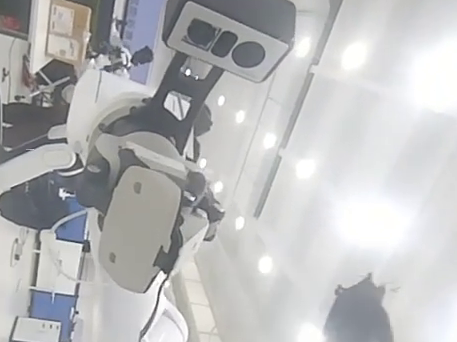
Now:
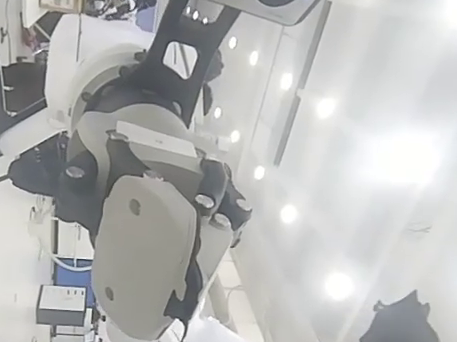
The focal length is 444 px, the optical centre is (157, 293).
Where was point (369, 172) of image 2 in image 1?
[343, 231]
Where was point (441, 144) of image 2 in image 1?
[410, 211]
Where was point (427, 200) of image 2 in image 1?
[396, 260]
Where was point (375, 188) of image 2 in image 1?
[349, 245]
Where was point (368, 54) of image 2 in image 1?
[346, 123]
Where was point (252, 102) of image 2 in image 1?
[236, 156]
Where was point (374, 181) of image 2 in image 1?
[348, 239]
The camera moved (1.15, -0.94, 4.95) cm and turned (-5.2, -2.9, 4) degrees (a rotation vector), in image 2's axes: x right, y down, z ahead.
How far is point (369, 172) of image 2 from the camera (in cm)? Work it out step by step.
In image 1: (343, 231)
Lens distortion: small
Without the rotation = (343, 231) rotated by (5.2, 2.9, -4) degrees = (367, 173)
Disparity in x = 367 - 369 = -2 px, too small to triangulate
Estimated depth ≈ 479.5 cm
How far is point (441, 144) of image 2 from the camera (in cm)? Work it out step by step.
In image 1: (410, 211)
Lens distortion: small
Without the rotation = (410, 211) rotated by (5.2, 2.9, -4) degrees = (439, 146)
Disparity in x = 439 - 441 = -2 px, too small to triangulate
Estimated depth ≈ 416.2 cm
